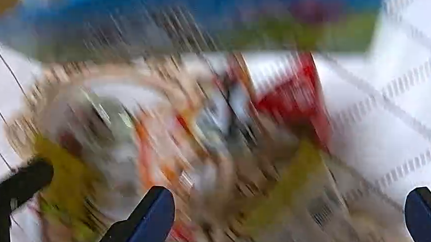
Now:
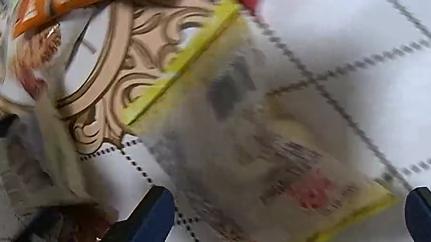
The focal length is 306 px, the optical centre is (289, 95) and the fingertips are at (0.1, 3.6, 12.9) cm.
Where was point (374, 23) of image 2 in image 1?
[404, 139]
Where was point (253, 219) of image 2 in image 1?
out of view
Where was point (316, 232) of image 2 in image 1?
out of view
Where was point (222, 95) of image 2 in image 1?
[318, 208]
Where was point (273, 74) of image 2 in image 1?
[345, 187]
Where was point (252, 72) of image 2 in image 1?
[331, 188]
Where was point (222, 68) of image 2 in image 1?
[314, 191]
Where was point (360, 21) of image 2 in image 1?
[395, 141]
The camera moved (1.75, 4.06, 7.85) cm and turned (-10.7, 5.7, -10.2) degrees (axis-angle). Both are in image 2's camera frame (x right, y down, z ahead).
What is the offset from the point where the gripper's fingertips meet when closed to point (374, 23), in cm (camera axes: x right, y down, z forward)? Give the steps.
Match in image 1: (404, 139)
Lens distortion: too large to triangulate
Depth ≈ 13.9 cm
Right of the camera ≈ 4.1 cm
Down from the camera ≈ -3.4 cm
Offset = (right, down, depth) − fingertips = (4.1, -3.4, 13.9) − (0.1, 3.6, 12.9) = (4.0, -7.0, 1.0) cm
Between the fingers? no
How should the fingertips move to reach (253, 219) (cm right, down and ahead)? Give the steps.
Match in image 1: out of view, so can't triangulate
Depth ≈ 14.9 cm
Right of the camera ≈ -1.9 cm
Down from the camera ≈ 6.5 cm
Offset = (right, down, depth) − fingertips = (-1.9, 6.5, 14.9) − (0.1, 3.6, 12.9) = (-2.0, 2.9, 2.0) cm
Between the fingers? no
